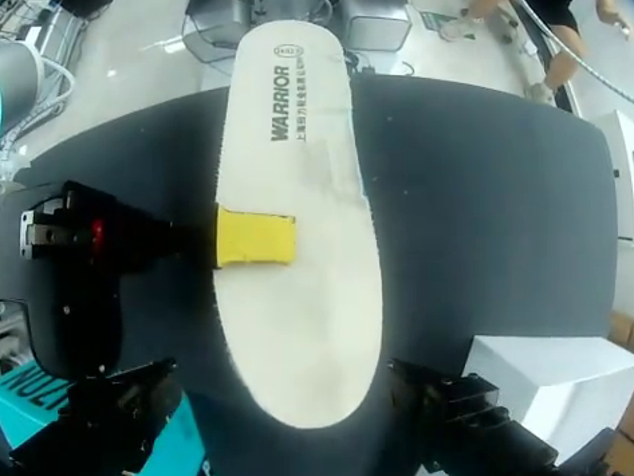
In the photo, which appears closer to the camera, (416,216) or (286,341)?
(286,341)

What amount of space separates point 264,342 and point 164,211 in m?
0.250

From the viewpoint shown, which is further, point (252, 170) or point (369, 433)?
point (369, 433)

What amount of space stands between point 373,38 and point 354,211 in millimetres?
1028

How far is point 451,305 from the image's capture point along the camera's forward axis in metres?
0.315

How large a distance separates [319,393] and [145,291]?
11.16 inches

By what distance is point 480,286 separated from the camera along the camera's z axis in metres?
0.315

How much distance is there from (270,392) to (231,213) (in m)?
0.093

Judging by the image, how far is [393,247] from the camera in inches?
12.28

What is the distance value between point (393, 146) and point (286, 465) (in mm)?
462

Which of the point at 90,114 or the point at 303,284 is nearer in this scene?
the point at 303,284

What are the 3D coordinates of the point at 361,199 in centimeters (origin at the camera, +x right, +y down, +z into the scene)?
(2.2, -1.9, 14.0)

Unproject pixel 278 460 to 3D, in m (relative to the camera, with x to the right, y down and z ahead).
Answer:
(-0.047, 0.327, 0.322)

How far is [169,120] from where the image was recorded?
0.303m

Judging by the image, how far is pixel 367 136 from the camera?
1.007ft

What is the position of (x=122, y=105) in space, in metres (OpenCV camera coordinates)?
(-0.892, -0.672, 1.012)

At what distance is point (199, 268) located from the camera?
310mm

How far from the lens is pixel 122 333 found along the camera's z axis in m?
0.312

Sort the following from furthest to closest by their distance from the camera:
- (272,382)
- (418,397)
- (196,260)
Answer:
(196,260) > (272,382) > (418,397)

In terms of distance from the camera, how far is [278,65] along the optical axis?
144 mm

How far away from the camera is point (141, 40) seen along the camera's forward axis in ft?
3.283

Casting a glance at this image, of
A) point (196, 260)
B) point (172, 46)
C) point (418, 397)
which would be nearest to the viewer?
point (418, 397)

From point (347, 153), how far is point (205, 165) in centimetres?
22.3
